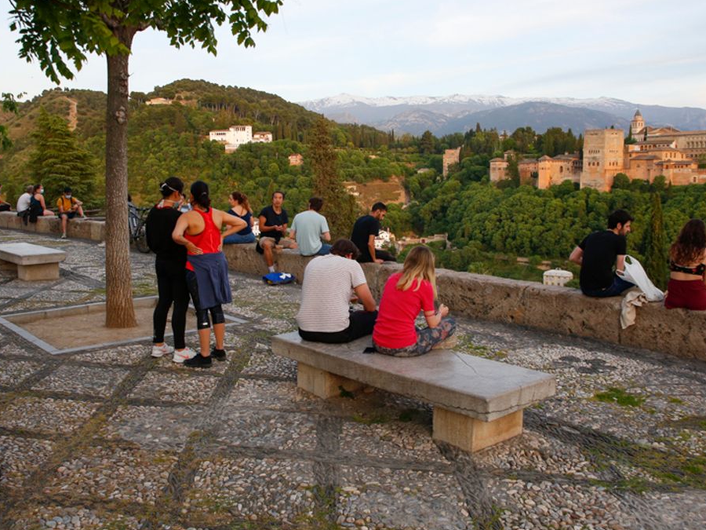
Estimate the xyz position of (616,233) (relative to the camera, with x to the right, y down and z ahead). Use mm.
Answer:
(2471, -294, 6170)

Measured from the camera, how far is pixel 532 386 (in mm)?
3618

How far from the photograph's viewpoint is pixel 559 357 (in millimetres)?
5604

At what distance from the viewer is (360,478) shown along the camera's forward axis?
10.7 ft

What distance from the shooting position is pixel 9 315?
6846 millimetres

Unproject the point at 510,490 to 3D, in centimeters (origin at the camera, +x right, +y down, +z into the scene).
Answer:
(77, 110, 318)

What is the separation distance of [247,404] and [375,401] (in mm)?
871

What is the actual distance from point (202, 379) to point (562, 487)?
2.72 m

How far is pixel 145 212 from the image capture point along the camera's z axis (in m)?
14.4

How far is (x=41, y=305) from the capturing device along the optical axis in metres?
7.60

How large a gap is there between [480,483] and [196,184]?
3.12 meters

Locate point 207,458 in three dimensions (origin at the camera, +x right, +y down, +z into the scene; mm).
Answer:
(-799, 1059, 3474)

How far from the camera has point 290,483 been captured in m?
3.20

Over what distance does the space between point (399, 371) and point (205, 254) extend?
79.4 inches

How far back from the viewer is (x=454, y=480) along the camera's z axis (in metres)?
3.29

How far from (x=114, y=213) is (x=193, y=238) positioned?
1.62m

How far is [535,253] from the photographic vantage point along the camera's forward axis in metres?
80.3

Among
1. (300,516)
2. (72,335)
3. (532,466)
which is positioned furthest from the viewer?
(72,335)

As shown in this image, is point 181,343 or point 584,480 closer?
point 584,480

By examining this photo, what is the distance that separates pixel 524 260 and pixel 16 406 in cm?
7856

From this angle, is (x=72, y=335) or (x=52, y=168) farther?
(x=52, y=168)

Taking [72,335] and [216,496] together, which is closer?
[216,496]

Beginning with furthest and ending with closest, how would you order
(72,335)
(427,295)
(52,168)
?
(52,168)
(72,335)
(427,295)
